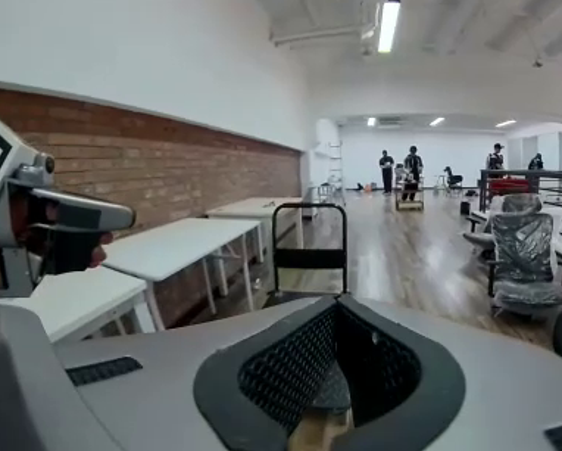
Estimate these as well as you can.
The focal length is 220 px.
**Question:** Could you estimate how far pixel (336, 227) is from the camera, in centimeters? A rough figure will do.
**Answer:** roughly 390 centimeters

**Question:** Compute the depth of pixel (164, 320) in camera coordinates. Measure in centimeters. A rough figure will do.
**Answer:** roughly 145 centimeters

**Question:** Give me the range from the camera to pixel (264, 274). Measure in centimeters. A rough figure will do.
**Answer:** roughly 238 centimeters

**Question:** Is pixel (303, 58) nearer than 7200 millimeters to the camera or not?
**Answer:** yes

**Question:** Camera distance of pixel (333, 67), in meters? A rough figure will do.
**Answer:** roughly 3.66 meters

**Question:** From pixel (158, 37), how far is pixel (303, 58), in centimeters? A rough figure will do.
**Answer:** roughly 329 centimeters

